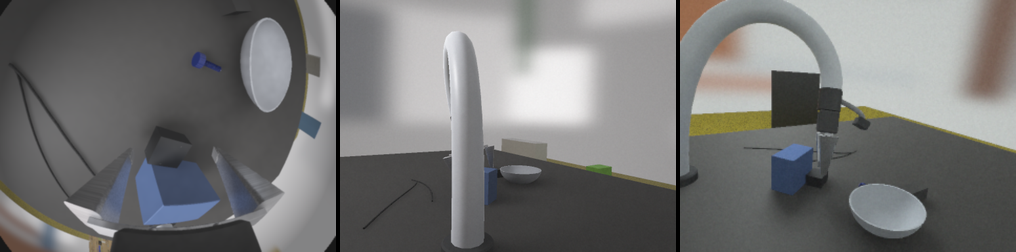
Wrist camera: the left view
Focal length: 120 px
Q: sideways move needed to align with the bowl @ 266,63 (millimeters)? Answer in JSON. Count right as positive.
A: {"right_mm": 178}
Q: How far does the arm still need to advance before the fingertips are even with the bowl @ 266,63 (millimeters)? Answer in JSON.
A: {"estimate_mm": 72}
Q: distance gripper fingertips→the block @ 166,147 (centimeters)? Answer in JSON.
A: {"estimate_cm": 1}
